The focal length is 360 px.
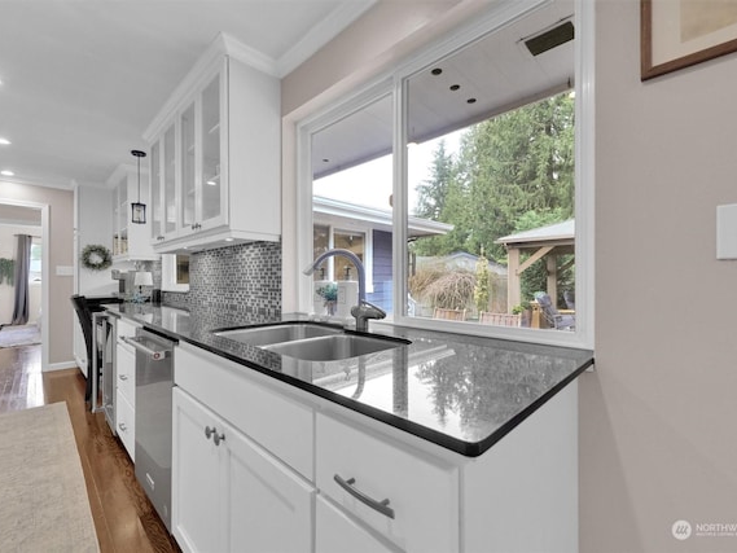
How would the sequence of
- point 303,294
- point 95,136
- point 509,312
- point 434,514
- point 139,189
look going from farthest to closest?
point 139,189
point 95,136
point 303,294
point 509,312
point 434,514

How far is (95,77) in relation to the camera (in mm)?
2050

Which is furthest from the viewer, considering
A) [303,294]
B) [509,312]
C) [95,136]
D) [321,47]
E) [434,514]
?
[95,136]

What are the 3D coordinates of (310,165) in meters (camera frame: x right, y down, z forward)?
(-0.35, -0.66, 2.13)

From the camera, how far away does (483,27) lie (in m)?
1.33

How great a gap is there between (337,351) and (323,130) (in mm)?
1285

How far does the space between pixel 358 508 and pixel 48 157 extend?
448cm

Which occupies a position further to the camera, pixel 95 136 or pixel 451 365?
pixel 95 136

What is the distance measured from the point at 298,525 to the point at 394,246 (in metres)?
1.09

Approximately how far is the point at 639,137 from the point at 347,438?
101 cm

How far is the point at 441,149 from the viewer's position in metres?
1.49

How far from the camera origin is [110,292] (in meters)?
4.57

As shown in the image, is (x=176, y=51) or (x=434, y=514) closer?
(x=434, y=514)

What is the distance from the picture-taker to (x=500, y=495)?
2.03 feet

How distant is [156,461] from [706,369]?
197 cm

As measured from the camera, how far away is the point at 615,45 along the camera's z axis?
98 cm

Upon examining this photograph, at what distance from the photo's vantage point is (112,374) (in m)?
2.48

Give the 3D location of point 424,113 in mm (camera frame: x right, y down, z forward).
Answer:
(239, -708, 1577)

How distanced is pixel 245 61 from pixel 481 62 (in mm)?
1225

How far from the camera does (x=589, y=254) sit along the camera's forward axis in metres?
1.04

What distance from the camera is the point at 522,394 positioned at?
0.69 m

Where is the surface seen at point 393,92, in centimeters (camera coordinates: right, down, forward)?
(11, -83, 163)

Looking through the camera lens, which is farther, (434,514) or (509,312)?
(509,312)
